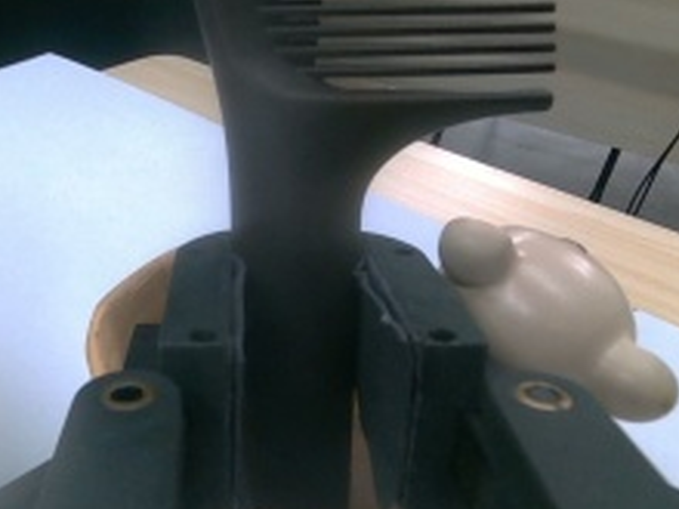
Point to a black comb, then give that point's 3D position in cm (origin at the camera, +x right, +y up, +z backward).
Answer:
(353, 112), at (0.1, 1.8, -8.8)

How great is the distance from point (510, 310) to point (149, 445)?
0.138 ft

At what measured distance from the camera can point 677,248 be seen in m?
0.331

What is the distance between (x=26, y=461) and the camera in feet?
0.579

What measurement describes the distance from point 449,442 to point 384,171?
0.304 metres

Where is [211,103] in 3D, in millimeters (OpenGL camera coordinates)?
(-84, 99, -431)

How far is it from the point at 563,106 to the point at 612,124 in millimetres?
98

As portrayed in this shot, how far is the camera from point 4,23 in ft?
2.977

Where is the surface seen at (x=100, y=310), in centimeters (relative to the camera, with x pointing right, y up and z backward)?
(-3.6, -0.8, -9.8)

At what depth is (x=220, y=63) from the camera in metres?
0.091

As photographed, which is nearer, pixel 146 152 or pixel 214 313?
pixel 214 313

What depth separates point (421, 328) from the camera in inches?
3.06

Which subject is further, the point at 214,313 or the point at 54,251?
the point at 54,251

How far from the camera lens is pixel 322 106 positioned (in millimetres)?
87

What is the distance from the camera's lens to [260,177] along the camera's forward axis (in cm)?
9.1

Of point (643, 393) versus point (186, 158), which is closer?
point (643, 393)

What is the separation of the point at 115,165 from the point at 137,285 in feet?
0.752

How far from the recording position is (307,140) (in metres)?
0.088
